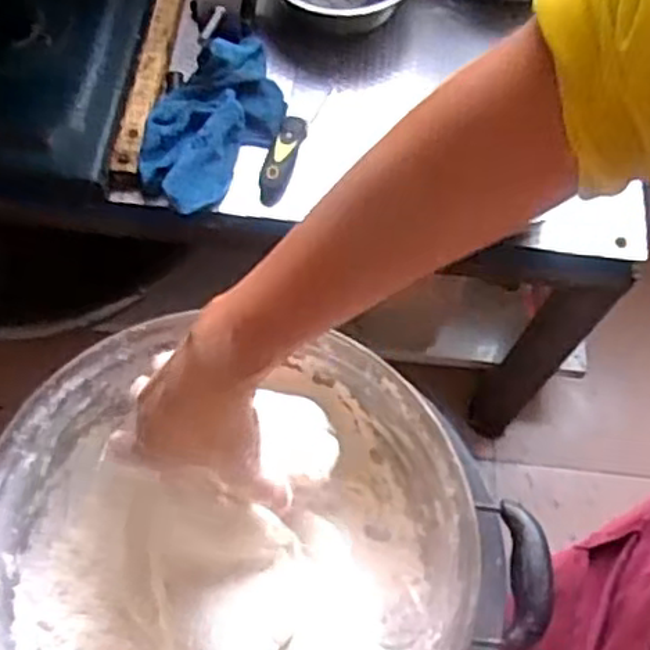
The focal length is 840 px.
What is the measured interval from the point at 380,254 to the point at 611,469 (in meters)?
1.09

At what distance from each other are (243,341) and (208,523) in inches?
6.00

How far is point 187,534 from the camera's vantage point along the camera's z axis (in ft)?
1.57

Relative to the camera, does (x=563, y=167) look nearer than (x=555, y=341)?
Yes

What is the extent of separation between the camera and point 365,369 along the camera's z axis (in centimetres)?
51.9

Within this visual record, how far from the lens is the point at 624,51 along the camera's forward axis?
257 millimetres

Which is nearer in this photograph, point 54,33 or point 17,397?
point 54,33

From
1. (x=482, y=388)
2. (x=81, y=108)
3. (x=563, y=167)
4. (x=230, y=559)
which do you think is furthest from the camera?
(x=482, y=388)

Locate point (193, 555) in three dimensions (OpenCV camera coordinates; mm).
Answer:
(-76, 131, 484)

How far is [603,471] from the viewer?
131.4 cm

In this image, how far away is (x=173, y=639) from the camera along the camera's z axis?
18.68 inches

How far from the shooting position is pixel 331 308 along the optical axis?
1.223 feet

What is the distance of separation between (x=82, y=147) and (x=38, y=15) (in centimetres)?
19.8

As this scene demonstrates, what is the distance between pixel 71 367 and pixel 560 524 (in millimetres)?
928

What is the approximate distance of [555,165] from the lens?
12.29 inches

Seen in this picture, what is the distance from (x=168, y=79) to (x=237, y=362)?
63.3 cm

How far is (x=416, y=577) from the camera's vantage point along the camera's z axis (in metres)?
0.51

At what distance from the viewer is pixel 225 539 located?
0.48 metres

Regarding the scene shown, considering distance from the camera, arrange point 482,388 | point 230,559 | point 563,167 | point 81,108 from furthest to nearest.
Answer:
point 482,388 → point 81,108 → point 230,559 → point 563,167

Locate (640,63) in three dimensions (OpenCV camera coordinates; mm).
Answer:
(96, -79, 257)

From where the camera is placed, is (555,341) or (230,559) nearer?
(230,559)

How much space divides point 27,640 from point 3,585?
3.9cm

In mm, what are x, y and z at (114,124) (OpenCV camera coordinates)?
(-223, -212, 880)
